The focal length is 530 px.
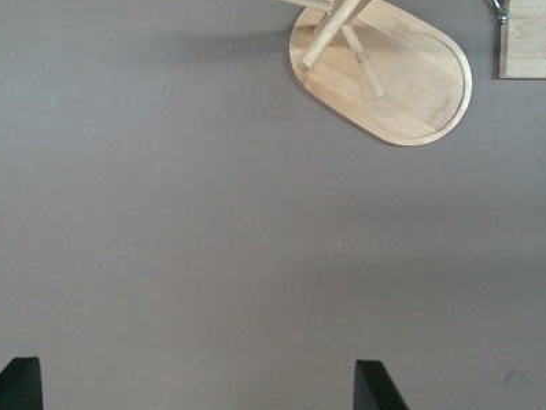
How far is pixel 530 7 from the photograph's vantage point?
0.607m

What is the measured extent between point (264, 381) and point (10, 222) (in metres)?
0.362

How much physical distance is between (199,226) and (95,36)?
25.3 cm

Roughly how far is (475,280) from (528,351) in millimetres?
112

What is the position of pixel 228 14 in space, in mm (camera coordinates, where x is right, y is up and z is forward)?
(-52, 219, 601)

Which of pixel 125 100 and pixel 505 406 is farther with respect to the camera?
pixel 505 406

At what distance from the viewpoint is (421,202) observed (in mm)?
642

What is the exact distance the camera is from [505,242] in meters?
0.655

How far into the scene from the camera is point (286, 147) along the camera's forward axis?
2.046 feet

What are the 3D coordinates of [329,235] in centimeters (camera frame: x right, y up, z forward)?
(6.6, -3.5, 63.9)

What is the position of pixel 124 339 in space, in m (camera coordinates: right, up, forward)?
(-0.181, -0.163, 0.637)

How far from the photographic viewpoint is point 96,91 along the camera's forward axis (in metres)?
0.601

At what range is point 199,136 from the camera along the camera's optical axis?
615mm

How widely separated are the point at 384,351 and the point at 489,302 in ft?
0.453

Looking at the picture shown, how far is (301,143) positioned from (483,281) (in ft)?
0.903

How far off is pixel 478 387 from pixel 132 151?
1.660 feet

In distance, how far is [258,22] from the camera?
1.985 feet

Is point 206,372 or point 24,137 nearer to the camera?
point 24,137

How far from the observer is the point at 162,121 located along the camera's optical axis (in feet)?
2.003

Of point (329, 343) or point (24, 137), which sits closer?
point (24, 137)

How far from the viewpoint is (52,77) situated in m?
0.596
